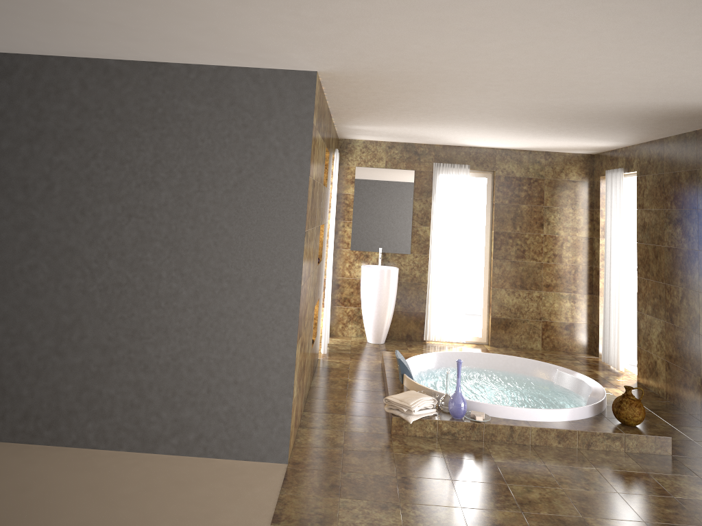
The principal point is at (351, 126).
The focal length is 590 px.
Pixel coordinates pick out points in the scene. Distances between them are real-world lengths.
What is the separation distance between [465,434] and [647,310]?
287 cm

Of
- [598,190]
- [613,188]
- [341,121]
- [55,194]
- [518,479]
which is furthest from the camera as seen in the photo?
[598,190]

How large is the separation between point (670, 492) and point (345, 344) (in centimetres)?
397

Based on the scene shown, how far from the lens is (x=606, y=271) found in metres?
7.02

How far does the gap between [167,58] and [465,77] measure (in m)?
1.98

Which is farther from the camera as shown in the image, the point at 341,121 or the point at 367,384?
the point at 341,121

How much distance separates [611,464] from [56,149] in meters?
4.29

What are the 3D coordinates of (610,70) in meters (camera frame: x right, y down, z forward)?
(1.54, -0.33, 3.51)

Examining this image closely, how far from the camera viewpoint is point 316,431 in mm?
4227

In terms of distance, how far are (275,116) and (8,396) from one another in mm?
2452

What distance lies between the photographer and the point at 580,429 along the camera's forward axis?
14.0 ft

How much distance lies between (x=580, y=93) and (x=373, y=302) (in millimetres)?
3977

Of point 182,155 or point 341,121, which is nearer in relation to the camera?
point 182,155

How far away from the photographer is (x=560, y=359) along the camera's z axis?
274 inches

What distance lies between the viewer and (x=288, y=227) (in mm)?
3874

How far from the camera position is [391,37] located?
10.2 ft

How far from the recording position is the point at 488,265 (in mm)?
7643

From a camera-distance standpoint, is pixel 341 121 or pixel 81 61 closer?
pixel 81 61

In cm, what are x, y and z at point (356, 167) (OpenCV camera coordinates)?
(7, 53, 774)

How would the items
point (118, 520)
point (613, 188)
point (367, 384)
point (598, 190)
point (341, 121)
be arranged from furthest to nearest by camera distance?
1. point (598, 190)
2. point (613, 188)
3. point (341, 121)
4. point (367, 384)
5. point (118, 520)

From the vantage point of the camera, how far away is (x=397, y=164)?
7742 mm

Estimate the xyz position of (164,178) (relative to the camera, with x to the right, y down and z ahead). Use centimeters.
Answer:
(-124, 34, 393)

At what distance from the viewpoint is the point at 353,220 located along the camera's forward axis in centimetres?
764
